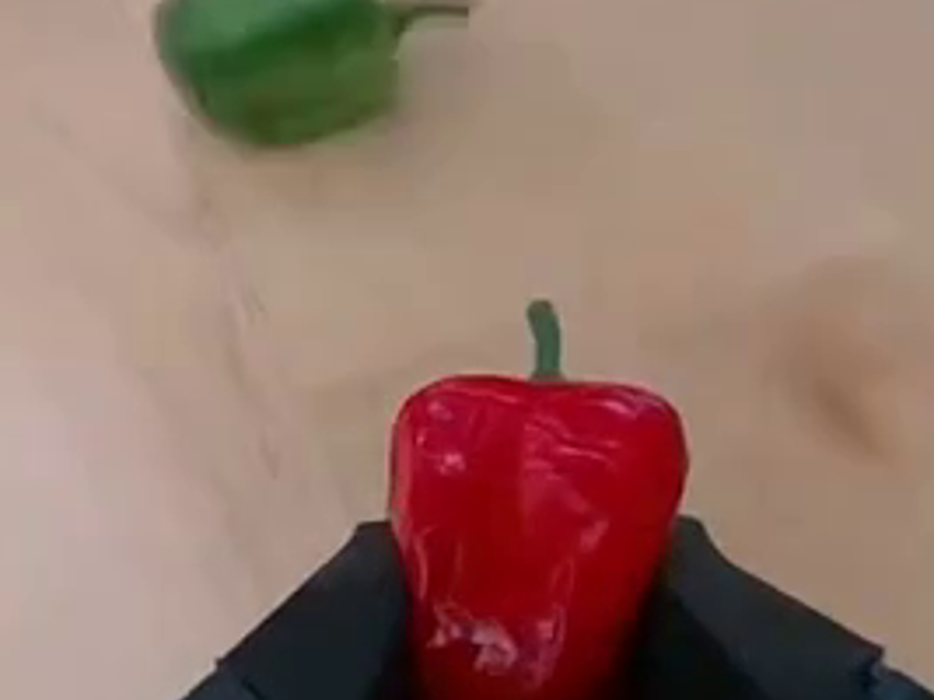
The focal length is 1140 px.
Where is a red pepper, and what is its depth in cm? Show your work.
Location: (533, 456)
Endpoints: (394, 523), (648, 590)
Apparent size = sqrt((648 - 394)**2 + (590 - 523)**2) = 263 px
True size ~ 2.1 cm
Distance = focal length * true size / apparent size = 1140 * 2.1 / 263 = 9.1 cm
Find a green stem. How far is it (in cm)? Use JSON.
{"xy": [425, 8], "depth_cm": 16.8}
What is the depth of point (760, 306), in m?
0.151
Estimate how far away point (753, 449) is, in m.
0.143
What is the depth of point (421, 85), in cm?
16.4
